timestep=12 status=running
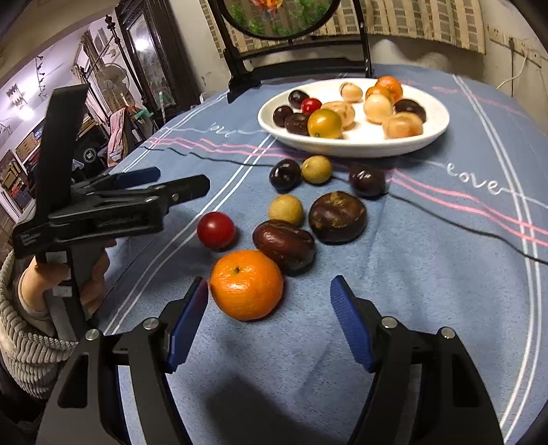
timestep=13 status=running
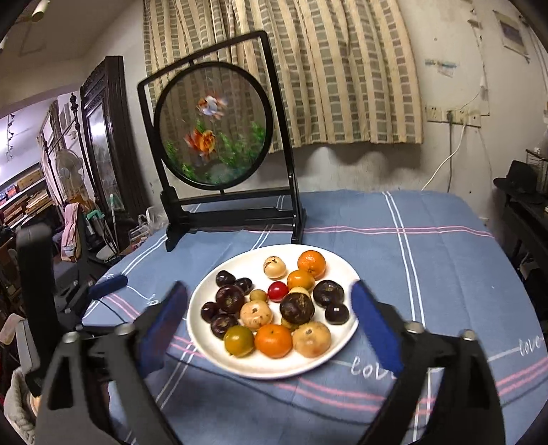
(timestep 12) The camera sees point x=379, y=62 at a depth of 29.1 inches.
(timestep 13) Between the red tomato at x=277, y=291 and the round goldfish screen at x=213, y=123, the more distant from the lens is the round goldfish screen.
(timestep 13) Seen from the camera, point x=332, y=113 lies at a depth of 32.6 inches.
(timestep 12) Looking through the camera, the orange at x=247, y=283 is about 4.4 inches away.
